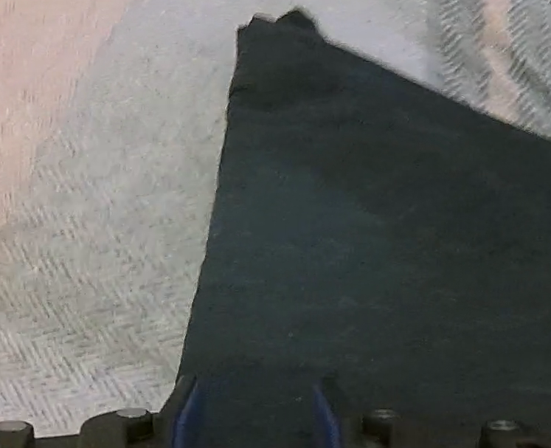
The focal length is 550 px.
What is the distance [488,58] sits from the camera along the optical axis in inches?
14.81

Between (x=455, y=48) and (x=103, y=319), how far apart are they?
30.3 centimetres

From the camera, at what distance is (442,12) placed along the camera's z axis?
0.390m

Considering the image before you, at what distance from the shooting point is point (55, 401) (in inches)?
9.41

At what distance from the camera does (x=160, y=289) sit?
0.269 m

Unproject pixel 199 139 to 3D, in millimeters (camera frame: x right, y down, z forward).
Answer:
(-44, -49, 314)

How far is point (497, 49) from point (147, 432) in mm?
383

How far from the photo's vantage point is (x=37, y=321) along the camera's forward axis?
0.837 ft

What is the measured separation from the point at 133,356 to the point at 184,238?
68mm

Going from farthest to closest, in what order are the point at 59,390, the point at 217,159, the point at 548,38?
1. the point at 548,38
2. the point at 217,159
3. the point at 59,390

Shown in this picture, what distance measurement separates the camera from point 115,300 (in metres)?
0.265

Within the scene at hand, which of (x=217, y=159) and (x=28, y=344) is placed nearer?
(x=28, y=344)

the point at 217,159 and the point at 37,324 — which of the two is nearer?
the point at 37,324

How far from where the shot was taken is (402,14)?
0.384 meters

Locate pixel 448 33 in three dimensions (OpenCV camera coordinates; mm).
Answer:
(128, -144, 382)

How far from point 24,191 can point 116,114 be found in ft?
0.235

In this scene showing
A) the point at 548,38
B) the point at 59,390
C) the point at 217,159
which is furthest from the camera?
the point at 548,38

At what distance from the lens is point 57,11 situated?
0.354 metres

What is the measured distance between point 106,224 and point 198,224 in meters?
0.049

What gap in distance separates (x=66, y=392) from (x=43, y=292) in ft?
0.174

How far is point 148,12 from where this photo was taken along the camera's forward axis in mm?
358

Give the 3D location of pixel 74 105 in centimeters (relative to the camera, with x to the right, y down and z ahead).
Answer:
(-12.2, -7.4, 31.6)

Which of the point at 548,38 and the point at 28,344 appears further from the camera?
the point at 548,38
